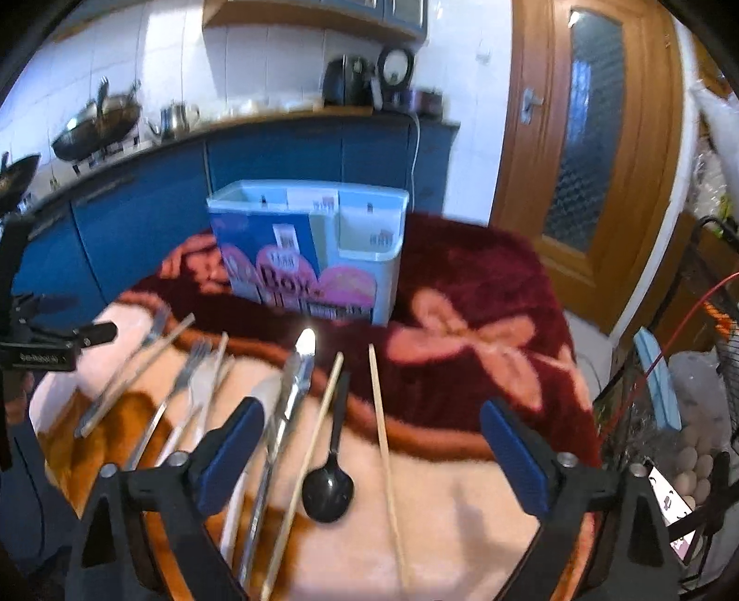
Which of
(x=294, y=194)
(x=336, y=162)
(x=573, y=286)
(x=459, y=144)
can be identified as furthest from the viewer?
(x=459, y=144)

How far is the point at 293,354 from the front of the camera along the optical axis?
0.738 ft

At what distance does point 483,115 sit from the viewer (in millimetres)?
1150

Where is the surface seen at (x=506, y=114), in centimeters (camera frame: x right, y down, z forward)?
(65.9, -92.8, 106.6)

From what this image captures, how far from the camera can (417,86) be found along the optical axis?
50.69 inches

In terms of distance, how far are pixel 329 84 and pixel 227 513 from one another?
140.9 cm

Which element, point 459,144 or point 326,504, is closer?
point 326,504

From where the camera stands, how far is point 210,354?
22.3 cm

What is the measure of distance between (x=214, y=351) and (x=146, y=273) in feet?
1.93

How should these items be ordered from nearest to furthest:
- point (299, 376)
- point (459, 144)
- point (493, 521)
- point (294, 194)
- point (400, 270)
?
point (493, 521) → point (299, 376) → point (294, 194) → point (400, 270) → point (459, 144)

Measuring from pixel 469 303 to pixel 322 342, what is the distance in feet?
0.54

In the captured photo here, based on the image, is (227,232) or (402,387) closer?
(402,387)

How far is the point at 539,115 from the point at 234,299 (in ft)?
4.65

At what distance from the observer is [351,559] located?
106mm

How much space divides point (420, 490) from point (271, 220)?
8.68 inches

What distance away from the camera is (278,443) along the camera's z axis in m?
0.16

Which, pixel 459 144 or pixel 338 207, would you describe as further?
pixel 459 144

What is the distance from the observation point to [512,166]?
116.4cm

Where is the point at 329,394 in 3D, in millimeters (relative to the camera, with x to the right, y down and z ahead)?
(-29, 67, 196)

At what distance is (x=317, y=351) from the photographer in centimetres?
23.4

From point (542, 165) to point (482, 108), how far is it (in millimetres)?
418

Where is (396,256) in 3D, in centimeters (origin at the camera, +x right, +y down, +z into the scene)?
(2.2, -3.6, 23.4)

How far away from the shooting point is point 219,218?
0.769 ft
